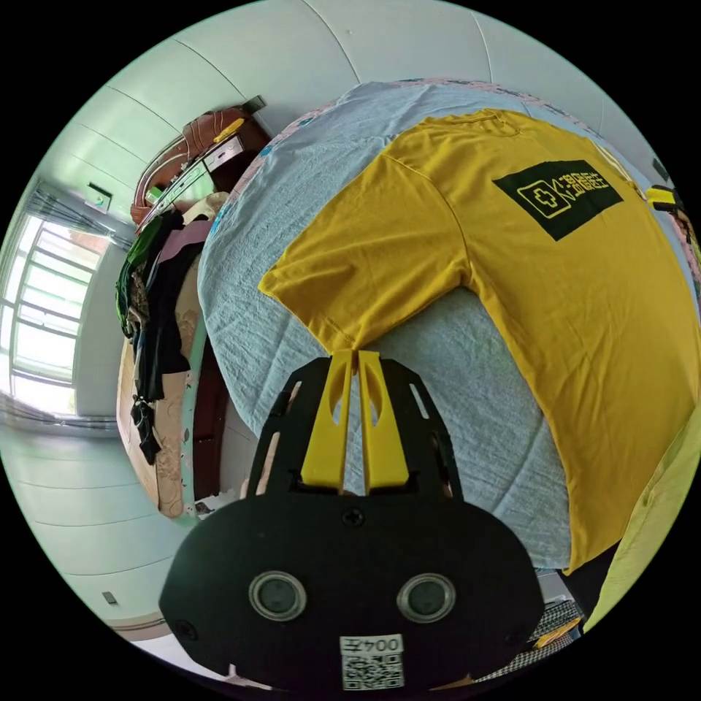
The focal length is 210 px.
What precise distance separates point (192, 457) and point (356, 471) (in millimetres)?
1865

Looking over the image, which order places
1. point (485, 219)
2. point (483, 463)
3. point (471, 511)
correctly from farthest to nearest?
point (485, 219), point (483, 463), point (471, 511)

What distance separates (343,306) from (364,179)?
0.840ft

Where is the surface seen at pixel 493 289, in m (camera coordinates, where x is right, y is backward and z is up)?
(0.156, -0.191, 0.073)

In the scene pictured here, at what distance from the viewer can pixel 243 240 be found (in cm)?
37.3

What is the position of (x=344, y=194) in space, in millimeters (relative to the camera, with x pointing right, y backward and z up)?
(-14, -295, 280)

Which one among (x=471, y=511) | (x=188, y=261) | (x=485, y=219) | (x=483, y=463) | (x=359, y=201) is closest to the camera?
(x=471, y=511)

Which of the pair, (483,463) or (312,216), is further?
(312,216)

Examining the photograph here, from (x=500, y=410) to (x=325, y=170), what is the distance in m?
0.527

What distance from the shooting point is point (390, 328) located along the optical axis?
0.232 m

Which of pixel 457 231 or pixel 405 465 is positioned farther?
pixel 457 231

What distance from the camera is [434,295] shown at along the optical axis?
21.2 centimetres

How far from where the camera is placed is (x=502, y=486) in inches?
6.42

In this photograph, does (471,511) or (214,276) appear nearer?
(471,511)

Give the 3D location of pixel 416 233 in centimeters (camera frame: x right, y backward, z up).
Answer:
(8.5, -23.8, 16.2)

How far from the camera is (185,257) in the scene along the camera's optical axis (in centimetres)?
108.0

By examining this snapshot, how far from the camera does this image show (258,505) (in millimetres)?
46

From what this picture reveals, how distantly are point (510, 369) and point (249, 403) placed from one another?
0.345 meters

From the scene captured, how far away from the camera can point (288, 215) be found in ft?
1.112

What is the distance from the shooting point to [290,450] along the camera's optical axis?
68 millimetres

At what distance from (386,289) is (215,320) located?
1.102ft

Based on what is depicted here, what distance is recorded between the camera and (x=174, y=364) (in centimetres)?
113.9

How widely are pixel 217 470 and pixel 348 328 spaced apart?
7.666ft
